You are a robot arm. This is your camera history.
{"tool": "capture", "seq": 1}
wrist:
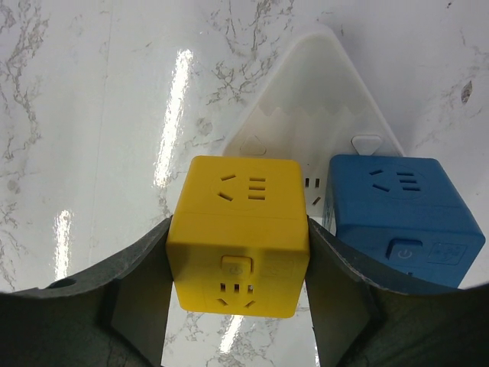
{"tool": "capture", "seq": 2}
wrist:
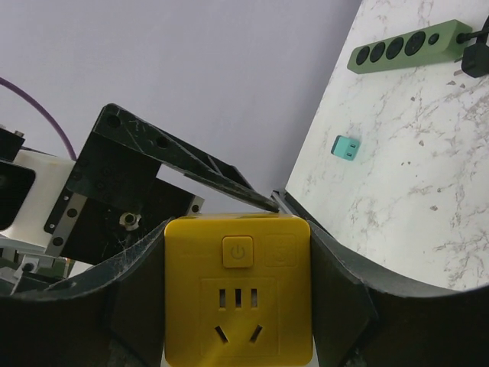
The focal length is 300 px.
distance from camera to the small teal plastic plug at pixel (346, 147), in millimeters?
As far as I can tell, the small teal plastic plug at pixel (346, 147) is 575 mm from the camera.
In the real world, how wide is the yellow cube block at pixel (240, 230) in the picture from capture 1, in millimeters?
To grasp the yellow cube block at pixel (240, 230) in the picture from capture 1, the gripper must open about 57 mm.
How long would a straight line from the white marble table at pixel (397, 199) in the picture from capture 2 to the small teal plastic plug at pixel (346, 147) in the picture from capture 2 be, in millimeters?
The Euclidean distance from the white marble table at pixel (397, 199) in the picture from capture 2 to the small teal plastic plug at pixel (346, 147) in the picture from capture 2 measures 152 mm.
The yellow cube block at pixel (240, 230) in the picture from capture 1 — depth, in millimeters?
The depth of the yellow cube block at pixel (240, 230) in the picture from capture 1 is 123 mm.
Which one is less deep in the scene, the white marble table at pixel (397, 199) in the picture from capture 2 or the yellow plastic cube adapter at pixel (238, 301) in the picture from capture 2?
Comparing the white marble table at pixel (397, 199) in the picture from capture 2 with the yellow plastic cube adapter at pixel (238, 301) in the picture from capture 2, the nearer to the camera is the yellow plastic cube adapter.
